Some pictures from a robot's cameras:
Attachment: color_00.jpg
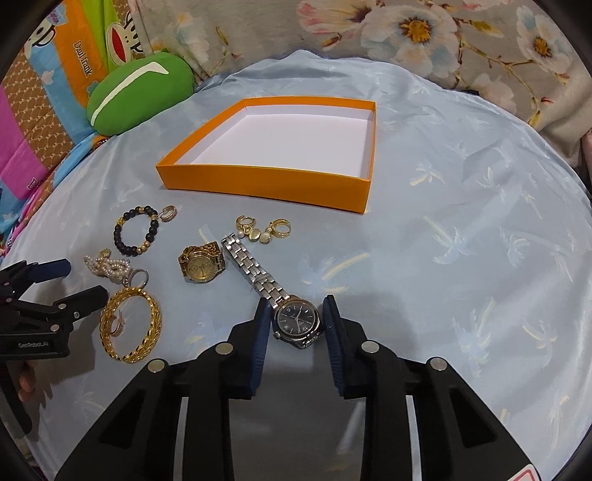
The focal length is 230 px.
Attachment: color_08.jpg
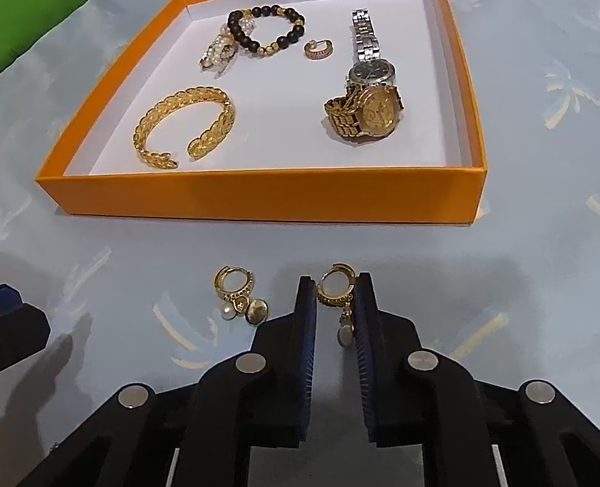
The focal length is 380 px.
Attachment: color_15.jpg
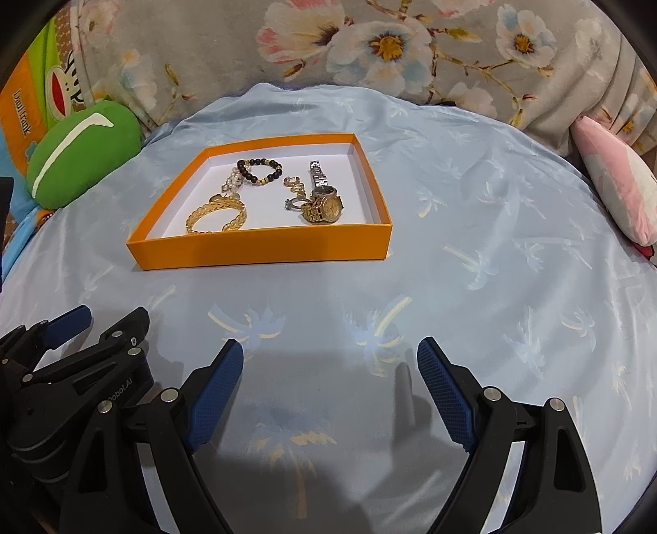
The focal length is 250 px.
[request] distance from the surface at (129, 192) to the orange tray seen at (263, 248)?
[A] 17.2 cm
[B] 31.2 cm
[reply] [B] 31.2 cm
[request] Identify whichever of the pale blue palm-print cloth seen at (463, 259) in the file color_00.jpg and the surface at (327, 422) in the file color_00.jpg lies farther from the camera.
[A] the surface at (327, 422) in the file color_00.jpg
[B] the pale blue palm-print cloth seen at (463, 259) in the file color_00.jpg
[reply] [B] the pale blue palm-print cloth seen at (463, 259) in the file color_00.jpg
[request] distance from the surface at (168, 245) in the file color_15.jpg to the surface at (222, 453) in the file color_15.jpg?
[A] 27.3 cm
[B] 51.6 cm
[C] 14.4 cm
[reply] [C] 14.4 cm
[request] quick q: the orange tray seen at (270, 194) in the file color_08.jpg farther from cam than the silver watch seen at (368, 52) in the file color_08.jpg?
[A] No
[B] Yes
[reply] [A] No
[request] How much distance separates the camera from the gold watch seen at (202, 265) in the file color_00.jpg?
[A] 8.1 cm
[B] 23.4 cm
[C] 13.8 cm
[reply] [C] 13.8 cm
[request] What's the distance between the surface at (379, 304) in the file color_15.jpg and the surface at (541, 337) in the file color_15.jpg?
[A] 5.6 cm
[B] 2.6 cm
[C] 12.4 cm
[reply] [C] 12.4 cm
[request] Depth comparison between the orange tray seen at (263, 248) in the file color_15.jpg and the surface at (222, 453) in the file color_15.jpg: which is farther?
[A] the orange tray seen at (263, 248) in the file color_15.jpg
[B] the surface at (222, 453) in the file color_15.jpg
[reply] [A] the orange tray seen at (263, 248) in the file color_15.jpg
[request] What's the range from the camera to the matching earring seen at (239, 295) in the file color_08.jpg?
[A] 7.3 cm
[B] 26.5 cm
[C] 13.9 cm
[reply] [C] 13.9 cm
